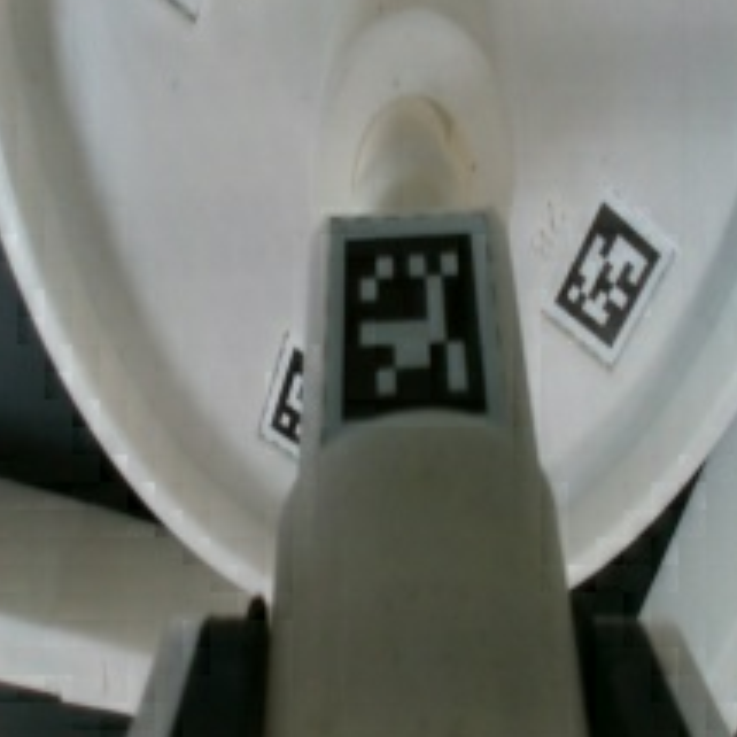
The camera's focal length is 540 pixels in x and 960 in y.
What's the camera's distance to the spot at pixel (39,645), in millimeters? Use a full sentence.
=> The depth of the spot at pixel (39,645) is 174 mm.
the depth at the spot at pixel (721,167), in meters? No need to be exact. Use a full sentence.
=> Along the camera's viewing axis, the spot at pixel (721,167) is 0.14 m out.
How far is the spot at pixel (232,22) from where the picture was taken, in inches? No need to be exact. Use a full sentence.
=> The spot at pixel (232,22) appears at a camera distance of 5 in.
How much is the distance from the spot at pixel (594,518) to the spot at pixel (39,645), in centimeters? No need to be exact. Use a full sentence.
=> Measured point to point, the spot at pixel (594,518) and the spot at pixel (39,645) are 18 cm apart.
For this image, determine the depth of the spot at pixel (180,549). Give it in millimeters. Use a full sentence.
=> In camera coordinates, the spot at pixel (180,549) has a depth of 185 mm.
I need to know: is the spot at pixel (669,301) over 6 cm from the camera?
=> Yep.
